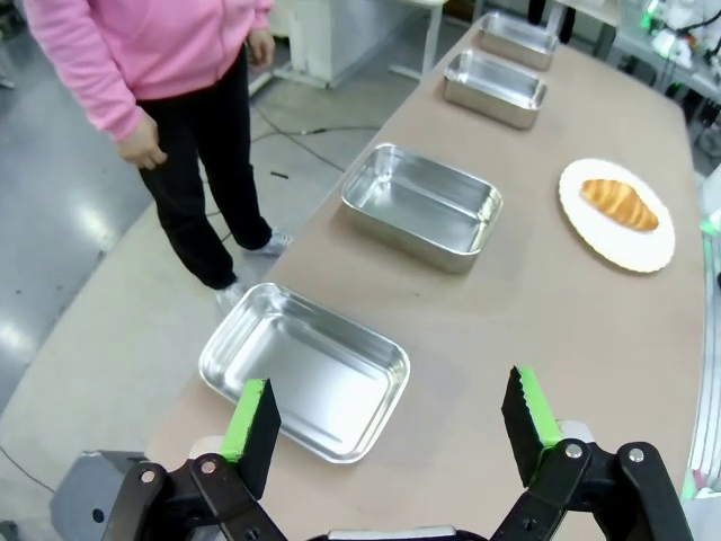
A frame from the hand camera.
Work out how far the surface at (539, 406) is from the camera's viewpoint. I need it in metres. Roughly is fine.

about 0.12 meters

How much farther from the viewer is the surface at (197, 303) than the surface at (159, 480)? I need it in metres. Roughly is fine.

about 1.31 meters

How far from the camera would you say the table @ (541, 327) is? I need it in metres. Roughly is fine.

about 0.47 meters

How far is the surface at (208, 451) from where the picture was taken? I need it in metres. Roughly is fine.

about 0.10 meters

So how far away from us is the surface at (528, 216) in this picture? I need it in metres. Roughly is fine.

about 0.55 meters

